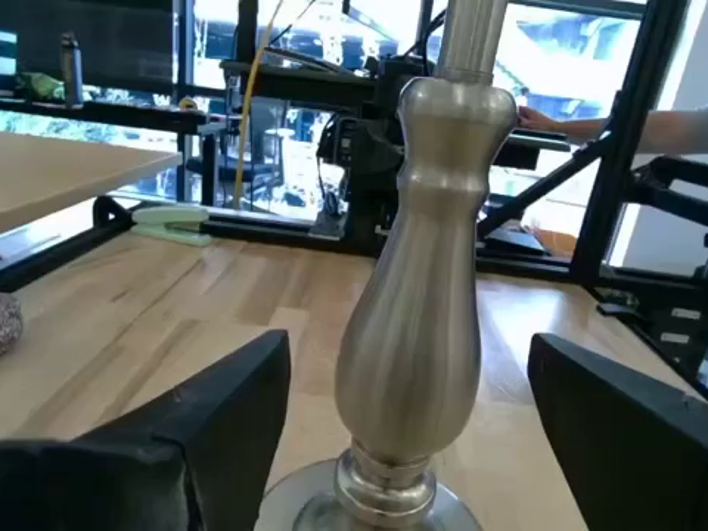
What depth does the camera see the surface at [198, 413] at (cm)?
6.7 centimeters
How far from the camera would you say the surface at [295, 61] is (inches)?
40.4 inches
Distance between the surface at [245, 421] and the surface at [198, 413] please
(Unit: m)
0.013 meters
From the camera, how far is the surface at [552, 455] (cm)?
37.1 centimeters
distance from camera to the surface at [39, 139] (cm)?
97.9 centimeters
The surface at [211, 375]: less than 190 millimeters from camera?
Yes
